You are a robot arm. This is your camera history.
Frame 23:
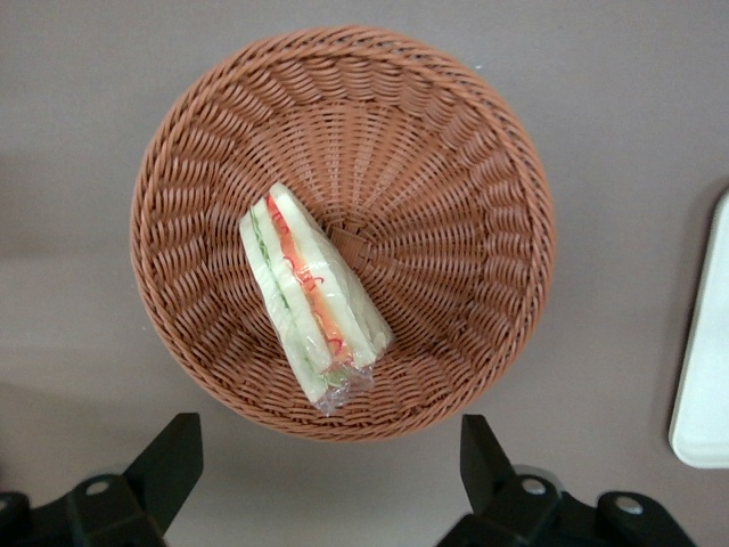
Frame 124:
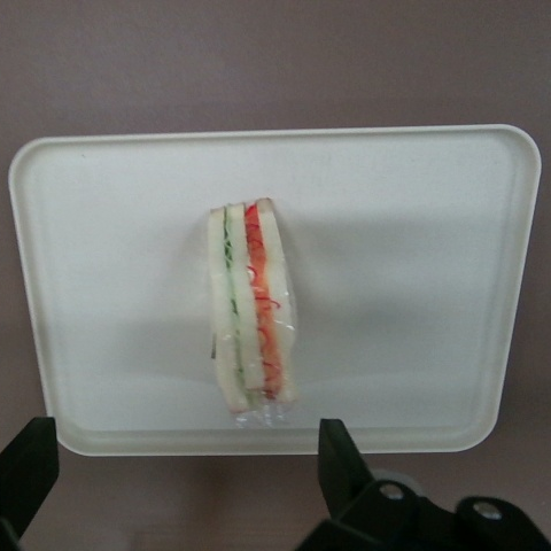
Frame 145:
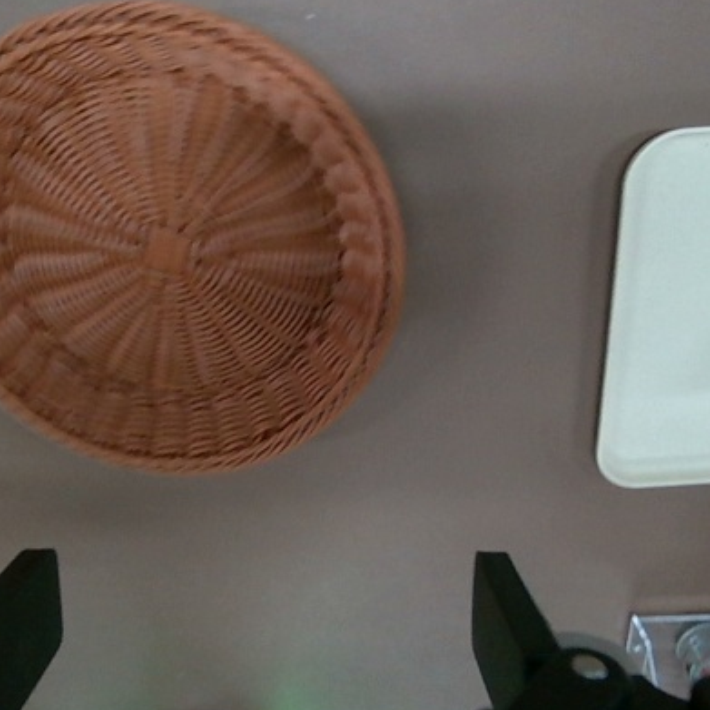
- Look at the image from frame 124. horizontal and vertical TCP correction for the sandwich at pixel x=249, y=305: Right by 2.9 centimetres; up by 1.6 centimetres
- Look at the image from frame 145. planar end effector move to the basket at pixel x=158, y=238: Left by 9.2 centimetres; up by 6.6 centimetres
